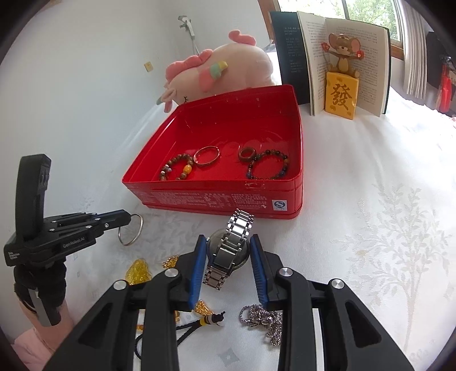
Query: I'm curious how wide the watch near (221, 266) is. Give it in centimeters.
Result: 1.6 centimeters
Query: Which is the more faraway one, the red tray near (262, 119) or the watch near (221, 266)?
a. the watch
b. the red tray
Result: b
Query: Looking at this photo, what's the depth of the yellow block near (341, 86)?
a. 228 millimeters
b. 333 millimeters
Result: a
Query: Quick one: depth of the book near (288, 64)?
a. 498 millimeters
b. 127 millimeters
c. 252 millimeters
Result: c
